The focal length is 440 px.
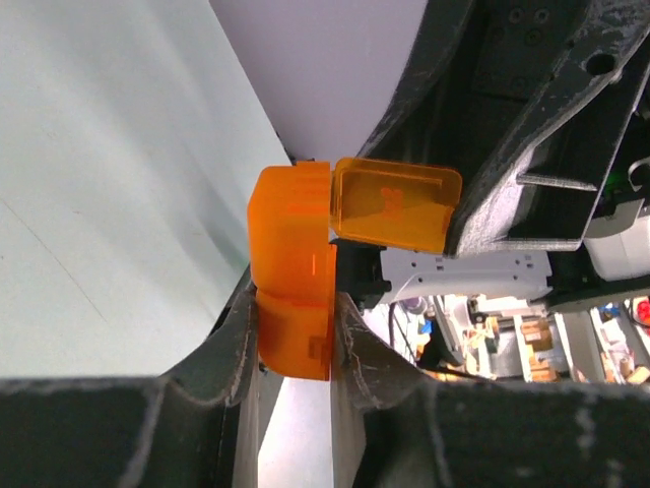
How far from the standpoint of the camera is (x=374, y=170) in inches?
5.42

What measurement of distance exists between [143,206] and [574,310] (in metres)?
0.477

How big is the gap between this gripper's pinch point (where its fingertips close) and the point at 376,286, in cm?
33.6

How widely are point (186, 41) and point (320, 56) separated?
229 millimetres

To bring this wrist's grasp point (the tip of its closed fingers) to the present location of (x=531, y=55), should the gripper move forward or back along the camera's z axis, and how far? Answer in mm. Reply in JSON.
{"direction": "forward", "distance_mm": 29}

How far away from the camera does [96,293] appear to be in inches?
13.20

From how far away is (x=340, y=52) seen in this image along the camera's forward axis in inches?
26.46

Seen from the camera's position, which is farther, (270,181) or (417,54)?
(417,54)

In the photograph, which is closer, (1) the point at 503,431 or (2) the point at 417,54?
(1) the point at 503,431

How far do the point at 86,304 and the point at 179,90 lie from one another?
27.5cm

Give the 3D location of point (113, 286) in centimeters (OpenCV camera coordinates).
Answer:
(-17.4, 3.5, 35.1)

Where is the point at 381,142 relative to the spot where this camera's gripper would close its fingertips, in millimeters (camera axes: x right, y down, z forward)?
(28, -55, 5)

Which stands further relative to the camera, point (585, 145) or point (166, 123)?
point (166, 123)

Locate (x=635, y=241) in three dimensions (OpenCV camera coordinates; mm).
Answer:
(273, -2, 393)

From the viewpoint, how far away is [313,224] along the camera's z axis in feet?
0.352

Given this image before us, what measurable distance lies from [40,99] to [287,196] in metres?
0.320

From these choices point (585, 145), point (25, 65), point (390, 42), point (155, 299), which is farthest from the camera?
point (390, 42)

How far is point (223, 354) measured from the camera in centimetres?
8.8

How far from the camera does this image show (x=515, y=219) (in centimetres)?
15.9

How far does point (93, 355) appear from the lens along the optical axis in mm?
321

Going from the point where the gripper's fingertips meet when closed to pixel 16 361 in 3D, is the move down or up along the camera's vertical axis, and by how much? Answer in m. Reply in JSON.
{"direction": "down", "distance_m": 0.056}

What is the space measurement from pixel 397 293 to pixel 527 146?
1.170 feet

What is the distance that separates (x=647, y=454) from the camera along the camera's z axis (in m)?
0.032

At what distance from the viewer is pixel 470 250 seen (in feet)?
0.451

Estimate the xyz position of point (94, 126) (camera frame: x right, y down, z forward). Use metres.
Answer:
(-0.201, -0.102, 0.371)

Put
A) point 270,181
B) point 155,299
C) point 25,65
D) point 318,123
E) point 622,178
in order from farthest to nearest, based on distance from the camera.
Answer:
point 318,123, point 155,299, point 25,65, point 622,178, point 270,181

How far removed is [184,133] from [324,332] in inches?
17.18
